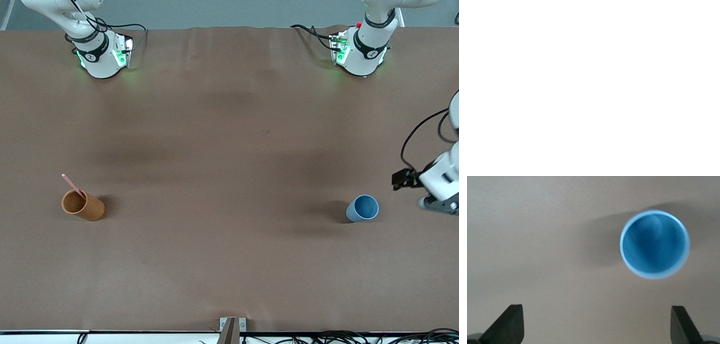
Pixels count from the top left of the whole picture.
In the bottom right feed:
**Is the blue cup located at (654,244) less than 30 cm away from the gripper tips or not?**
Yep.

